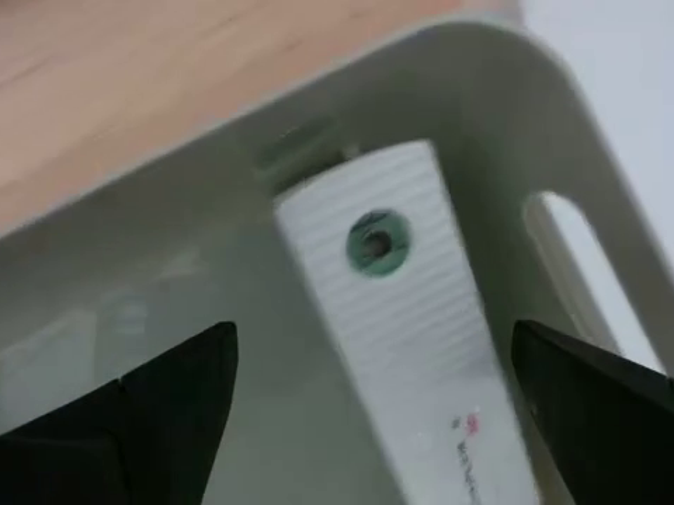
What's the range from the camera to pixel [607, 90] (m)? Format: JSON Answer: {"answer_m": 0.172}
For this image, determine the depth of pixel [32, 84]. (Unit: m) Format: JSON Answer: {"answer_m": 0.139}
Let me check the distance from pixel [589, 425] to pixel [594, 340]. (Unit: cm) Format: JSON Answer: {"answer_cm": 3.9}
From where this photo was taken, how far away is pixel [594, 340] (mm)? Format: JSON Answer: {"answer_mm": 113}
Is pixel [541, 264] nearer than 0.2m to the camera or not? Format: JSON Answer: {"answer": true}
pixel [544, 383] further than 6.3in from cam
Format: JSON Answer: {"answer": false}
